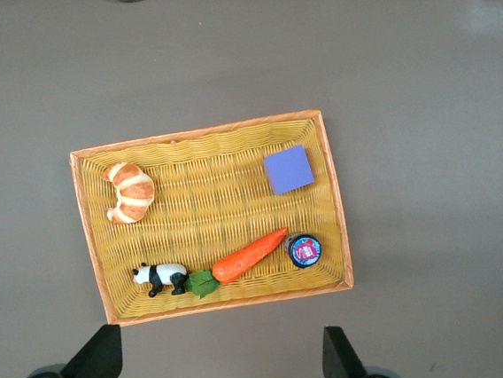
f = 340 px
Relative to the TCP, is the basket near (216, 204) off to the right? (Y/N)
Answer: N
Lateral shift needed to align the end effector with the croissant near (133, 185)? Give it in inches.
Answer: 6.4 in left
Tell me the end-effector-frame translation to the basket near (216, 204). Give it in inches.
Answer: 1.4 in left, then 1.8 in up, then 16.8 in forward
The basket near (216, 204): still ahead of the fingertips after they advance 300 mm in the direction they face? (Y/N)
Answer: Y
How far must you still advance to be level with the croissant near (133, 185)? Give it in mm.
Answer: around 381 mm
